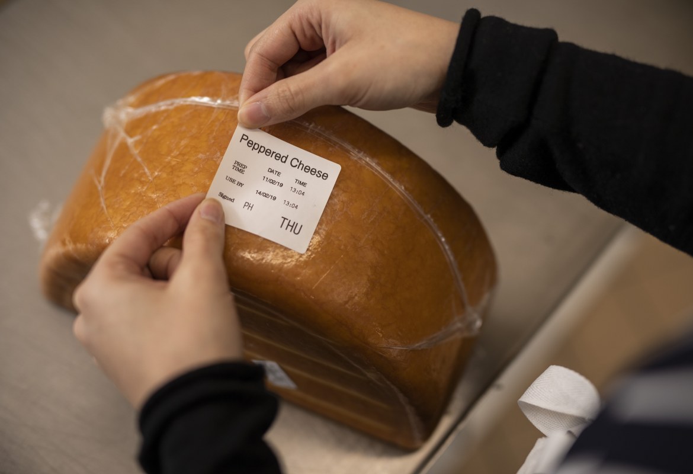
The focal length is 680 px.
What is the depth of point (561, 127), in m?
0.340
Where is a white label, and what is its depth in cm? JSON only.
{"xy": [272, 187], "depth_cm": 36.1}
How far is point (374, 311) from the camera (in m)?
0.370
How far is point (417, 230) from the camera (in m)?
0.391
